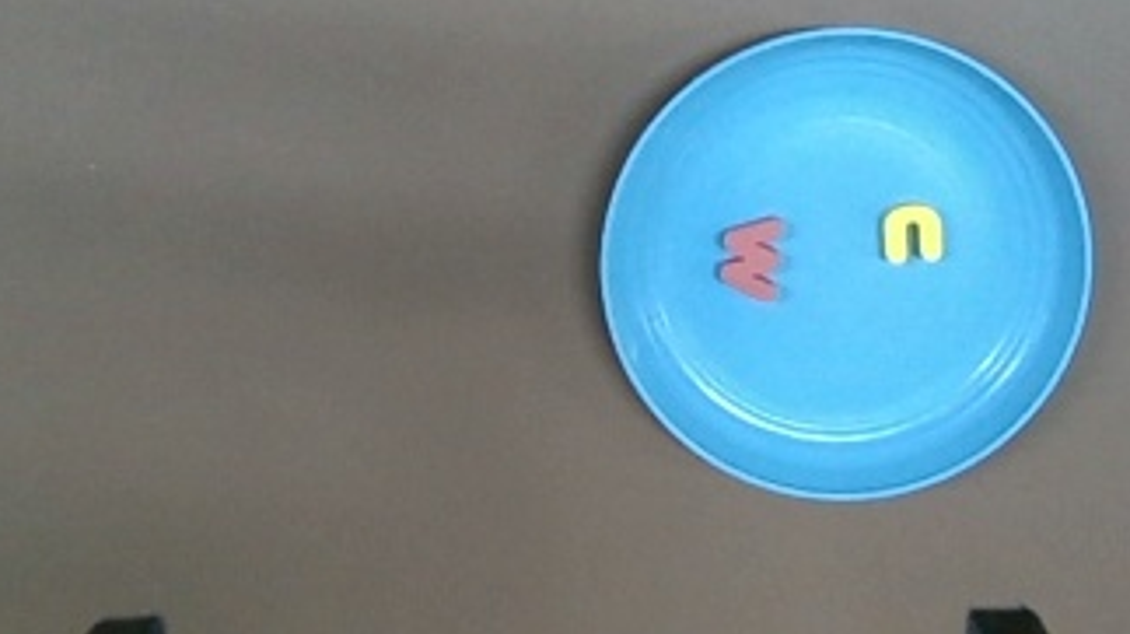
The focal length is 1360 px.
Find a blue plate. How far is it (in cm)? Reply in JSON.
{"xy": [844, 246], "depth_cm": 56.3}
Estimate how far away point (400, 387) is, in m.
0.589
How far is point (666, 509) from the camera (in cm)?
59.4
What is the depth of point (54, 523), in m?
0.608
